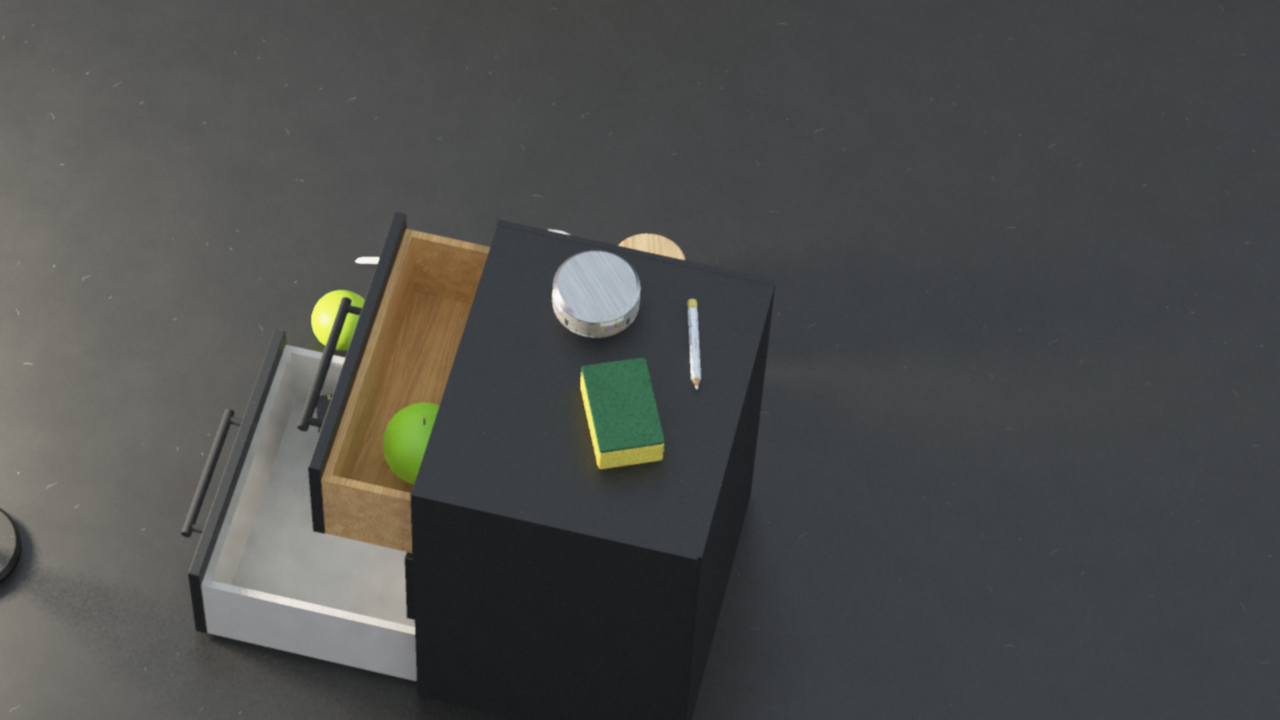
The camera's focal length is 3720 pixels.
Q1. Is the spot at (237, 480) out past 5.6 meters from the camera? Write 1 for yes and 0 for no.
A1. 0

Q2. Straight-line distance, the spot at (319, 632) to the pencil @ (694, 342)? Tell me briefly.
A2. Just about 0.5 meters.

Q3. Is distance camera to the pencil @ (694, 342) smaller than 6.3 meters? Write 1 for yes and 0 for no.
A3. 1

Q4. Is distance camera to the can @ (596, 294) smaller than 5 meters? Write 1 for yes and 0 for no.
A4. 1

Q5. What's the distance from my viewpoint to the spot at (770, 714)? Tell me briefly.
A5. Around 3.9 meters.

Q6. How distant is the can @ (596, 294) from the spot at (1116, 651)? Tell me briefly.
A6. About 0.7 meters, straight-line.

